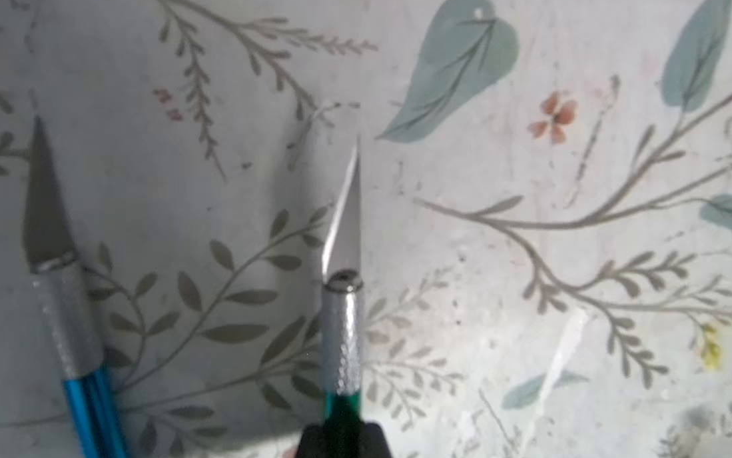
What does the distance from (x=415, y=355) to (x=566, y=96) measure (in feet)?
0.209

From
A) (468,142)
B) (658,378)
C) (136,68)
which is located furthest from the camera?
(658,378)

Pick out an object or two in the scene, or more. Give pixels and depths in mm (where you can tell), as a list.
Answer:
- counter (599, 0): 95 mm
- green carving knife (344, 339)

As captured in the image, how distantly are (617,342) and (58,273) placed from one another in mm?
130

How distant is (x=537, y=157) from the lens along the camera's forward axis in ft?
0.332

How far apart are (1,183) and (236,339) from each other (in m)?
0.051

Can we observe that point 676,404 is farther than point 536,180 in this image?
Yes

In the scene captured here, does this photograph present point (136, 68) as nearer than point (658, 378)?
Yes

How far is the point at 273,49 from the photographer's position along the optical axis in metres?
0.080

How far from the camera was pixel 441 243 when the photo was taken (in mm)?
101

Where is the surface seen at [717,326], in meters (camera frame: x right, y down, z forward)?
(0.094, 0.024, 0.130)

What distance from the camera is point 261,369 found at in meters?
0.098

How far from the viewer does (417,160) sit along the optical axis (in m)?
0.094

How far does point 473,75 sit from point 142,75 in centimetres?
6.4

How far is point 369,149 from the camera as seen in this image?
3.57 inches

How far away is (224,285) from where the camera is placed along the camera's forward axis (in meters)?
0.090

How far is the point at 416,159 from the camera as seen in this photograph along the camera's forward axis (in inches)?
3.70

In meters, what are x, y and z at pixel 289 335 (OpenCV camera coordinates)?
(-0.017, 0.021, 0.098)
